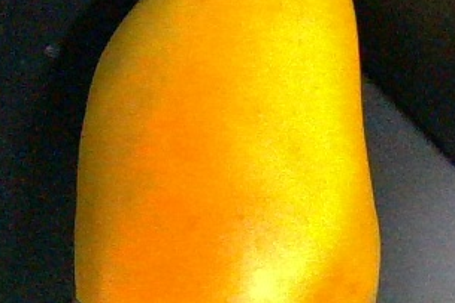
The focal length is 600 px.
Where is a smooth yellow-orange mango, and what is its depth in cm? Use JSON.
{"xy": [227, 215], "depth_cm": 10.3}
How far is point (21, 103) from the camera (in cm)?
16.4
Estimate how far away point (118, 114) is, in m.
0.115
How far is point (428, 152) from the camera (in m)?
0.161
